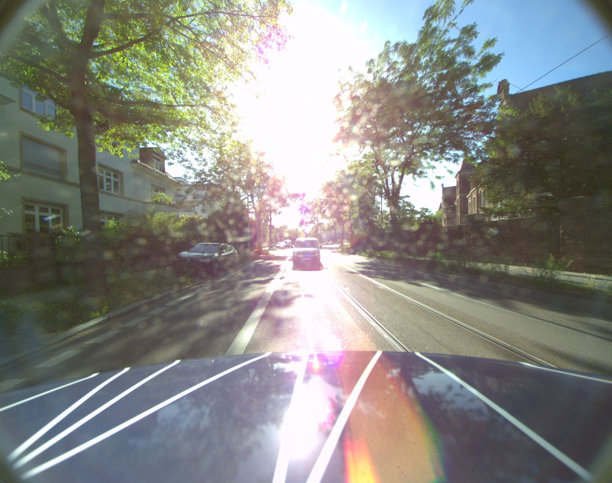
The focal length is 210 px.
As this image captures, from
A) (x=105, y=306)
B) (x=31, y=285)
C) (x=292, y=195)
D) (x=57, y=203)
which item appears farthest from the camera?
(x=292, y=195)

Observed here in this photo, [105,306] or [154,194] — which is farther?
[154,194]

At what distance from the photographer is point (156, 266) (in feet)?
40.9

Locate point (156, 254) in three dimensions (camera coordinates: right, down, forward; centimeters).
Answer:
(-892, 62, 1268)

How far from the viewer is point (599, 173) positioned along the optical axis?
10.0 meters

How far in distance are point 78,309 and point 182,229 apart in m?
18.3

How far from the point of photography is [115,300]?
5.49 meters

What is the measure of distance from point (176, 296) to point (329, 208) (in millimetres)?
44824

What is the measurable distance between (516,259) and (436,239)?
5973mm

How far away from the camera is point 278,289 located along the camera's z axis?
7.73m

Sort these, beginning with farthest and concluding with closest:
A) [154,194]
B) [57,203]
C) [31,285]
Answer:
[154,194]
[57,203]
[31,285]

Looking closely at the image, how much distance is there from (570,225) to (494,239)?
325 cm

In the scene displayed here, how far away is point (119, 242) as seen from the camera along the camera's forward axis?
10.0m

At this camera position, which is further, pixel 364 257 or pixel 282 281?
pixel 364 257

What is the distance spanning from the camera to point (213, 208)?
1306 inches

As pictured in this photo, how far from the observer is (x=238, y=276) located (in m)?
11.1

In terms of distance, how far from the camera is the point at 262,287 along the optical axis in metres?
8.18

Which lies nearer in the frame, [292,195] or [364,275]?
[364,275]

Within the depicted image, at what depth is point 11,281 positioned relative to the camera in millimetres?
6176

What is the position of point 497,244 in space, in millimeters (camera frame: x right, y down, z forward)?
(9856, 10, 11123)

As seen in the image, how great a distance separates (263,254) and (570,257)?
25.3m

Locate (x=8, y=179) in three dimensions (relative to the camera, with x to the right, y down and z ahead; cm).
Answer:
(-1367, -297, 985)

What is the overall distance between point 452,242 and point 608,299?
9764 millimetres
